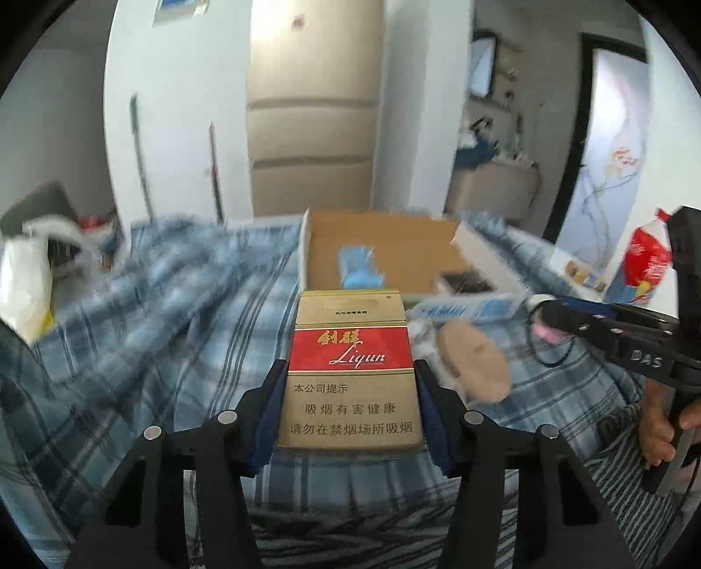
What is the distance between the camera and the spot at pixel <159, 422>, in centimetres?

Its depth is about 14.6 centimetres.

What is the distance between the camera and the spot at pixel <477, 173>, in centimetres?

Its depth is about 128.4 centimetres.

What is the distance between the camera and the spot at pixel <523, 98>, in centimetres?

Its depth is about 140.0 centimetres.

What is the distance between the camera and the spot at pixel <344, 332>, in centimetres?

Its depth is about 12.5 centimetres.

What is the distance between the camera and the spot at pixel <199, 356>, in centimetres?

Its depth is about 20.3 centimetres.

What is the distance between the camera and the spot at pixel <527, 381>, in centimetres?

Its depth is about 21.0 centimetres.

